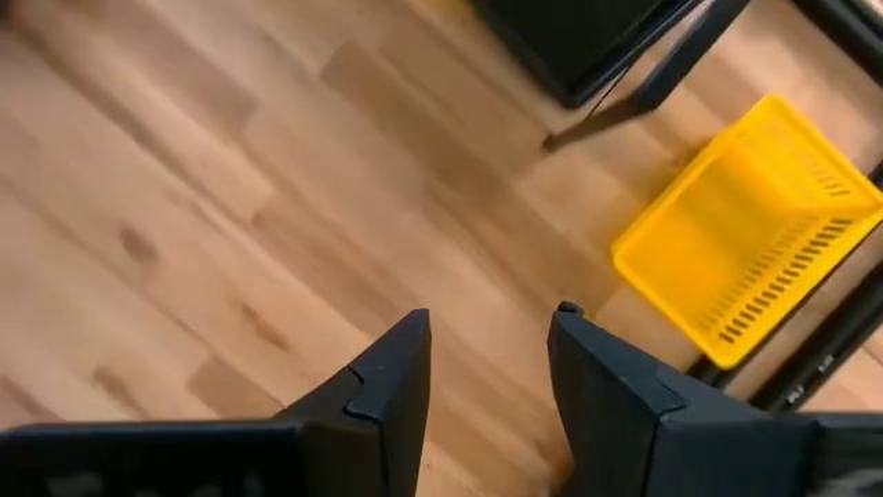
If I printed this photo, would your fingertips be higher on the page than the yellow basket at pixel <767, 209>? No.
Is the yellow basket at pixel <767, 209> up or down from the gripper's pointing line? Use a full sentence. To aim directly at the yellow basket at pixel <767, 209>, the end effector must shift, in its own frame, down.
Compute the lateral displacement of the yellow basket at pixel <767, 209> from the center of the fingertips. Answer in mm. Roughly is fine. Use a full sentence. The left-right offset of the yellow basket at pixel <767, 209> with respect to the end effector is 243 mm to the right.
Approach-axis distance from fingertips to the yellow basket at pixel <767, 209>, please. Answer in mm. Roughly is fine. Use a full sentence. Depth-wise, along the approach, the yellow basket at pixel <767, 209> lies in front of the fingers by 248 mm.
